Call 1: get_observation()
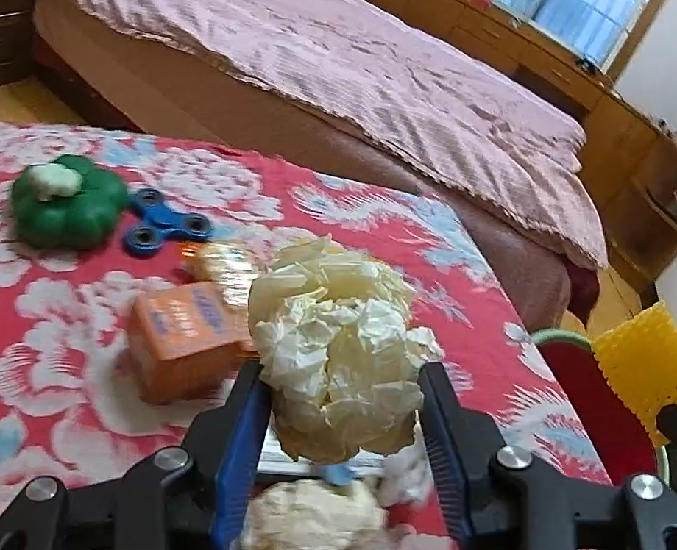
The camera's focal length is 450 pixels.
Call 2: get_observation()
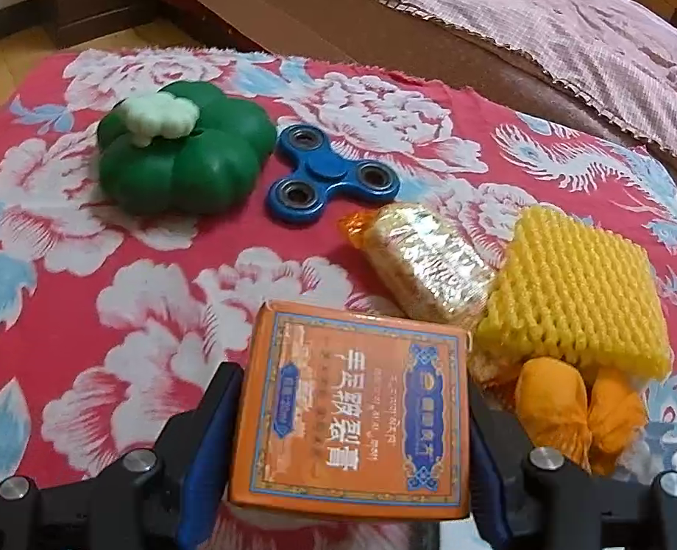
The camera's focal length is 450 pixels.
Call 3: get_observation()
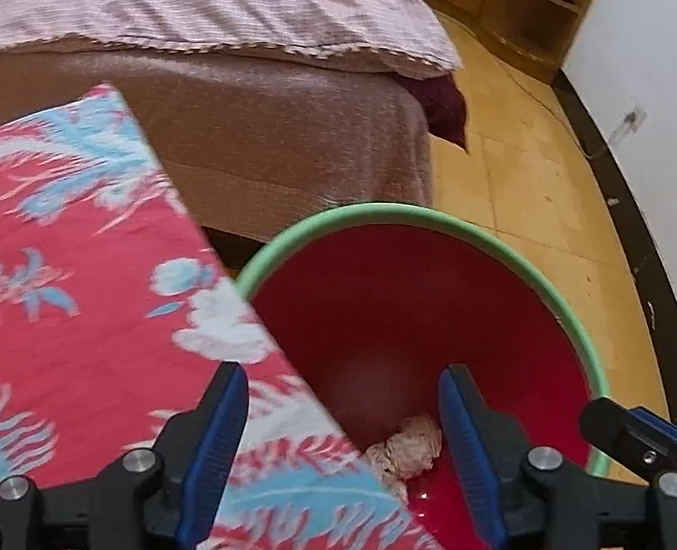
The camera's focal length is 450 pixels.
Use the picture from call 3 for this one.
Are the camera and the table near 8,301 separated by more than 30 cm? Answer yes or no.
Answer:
No.
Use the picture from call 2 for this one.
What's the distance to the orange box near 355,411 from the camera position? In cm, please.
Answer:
9.4
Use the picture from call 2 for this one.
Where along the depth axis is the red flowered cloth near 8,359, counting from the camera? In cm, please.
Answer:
14.5
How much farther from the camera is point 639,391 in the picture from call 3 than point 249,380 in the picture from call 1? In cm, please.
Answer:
79.9
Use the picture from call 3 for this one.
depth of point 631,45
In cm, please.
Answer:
131.7
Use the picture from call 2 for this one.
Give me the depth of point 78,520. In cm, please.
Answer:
6.4
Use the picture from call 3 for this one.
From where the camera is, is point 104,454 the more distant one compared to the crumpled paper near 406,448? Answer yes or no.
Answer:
No.
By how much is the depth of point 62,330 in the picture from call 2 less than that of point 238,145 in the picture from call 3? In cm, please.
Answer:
48.4
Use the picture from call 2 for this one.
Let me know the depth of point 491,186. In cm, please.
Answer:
26.7
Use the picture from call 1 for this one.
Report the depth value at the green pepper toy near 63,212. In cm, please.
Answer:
26.2
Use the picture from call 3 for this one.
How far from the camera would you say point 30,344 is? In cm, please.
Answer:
17.7
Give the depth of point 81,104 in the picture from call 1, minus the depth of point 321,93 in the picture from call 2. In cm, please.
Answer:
94.3
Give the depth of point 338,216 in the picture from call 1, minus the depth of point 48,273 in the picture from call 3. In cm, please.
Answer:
23.5
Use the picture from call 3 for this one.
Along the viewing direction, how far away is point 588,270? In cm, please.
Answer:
114.3
